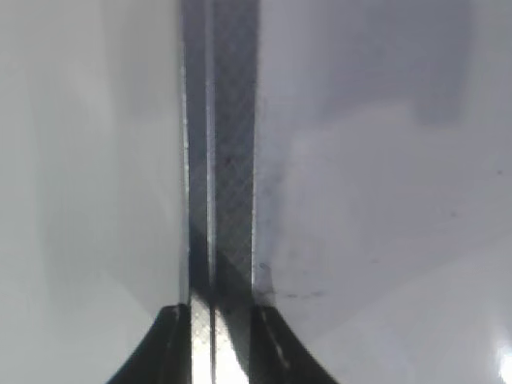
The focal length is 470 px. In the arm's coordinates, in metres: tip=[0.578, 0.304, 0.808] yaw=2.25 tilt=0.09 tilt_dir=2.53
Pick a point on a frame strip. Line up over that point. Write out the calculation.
Frame strip: pixel (221, 145)
Where the gripper would land: (219, 340)
Error right in the picture: about 0.000 m
Error up in the picture: about 0.050 m
Picture right, in the arm's axes = (cos(yaw), sin(yaw)) = (cos(2.25), sin(2.25)) = (-0.628, 0.778)
Picture up, in the arm's axes = (-sin(yaw), cos(yaw)) = (-0.778, -0.628)
Move = error right * picture right + error up * picture up = 0.000 * (-0.628, 0.778) + 0.050 * (-0.778, -0.628) = (-0.039, -0.031) m
Target = tip + move = (0.578, 0.304) + (-0.039, -0.031) = (0.539, 0.273) m
Length of the move = sqrt((-0.039)^2 + (-0.031)^2) = 0.050 m
Lined up before the move (within 0.02 m)? 0.050 >= 0.02, so no
